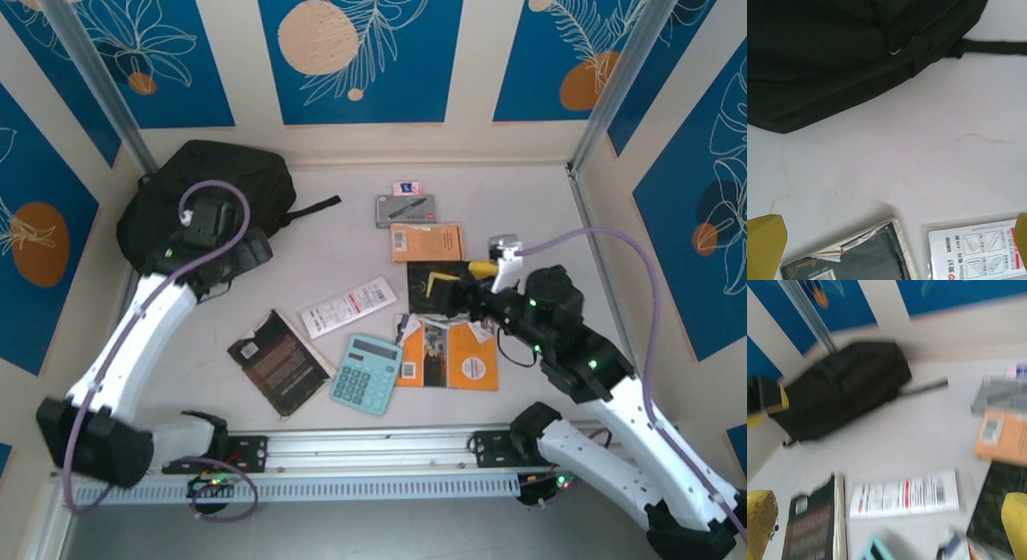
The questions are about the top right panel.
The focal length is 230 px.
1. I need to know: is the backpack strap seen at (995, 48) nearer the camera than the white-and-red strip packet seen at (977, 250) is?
no
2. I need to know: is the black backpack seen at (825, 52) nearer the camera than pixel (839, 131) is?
yes
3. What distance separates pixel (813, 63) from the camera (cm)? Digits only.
20.9
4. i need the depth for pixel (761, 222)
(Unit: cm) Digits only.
8.5
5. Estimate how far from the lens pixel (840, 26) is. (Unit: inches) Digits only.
8.5
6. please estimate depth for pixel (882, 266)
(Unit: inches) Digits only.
10.8
